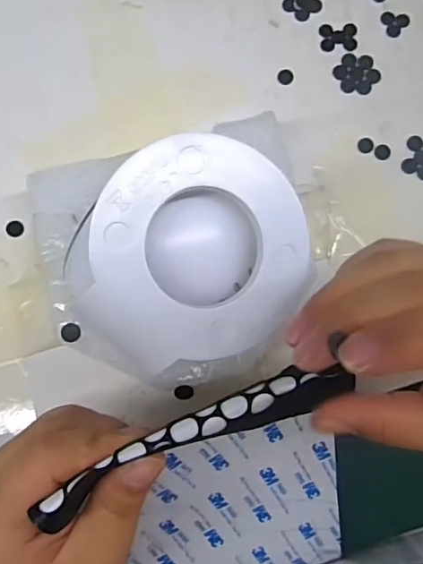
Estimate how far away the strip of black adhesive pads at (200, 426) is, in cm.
18.3
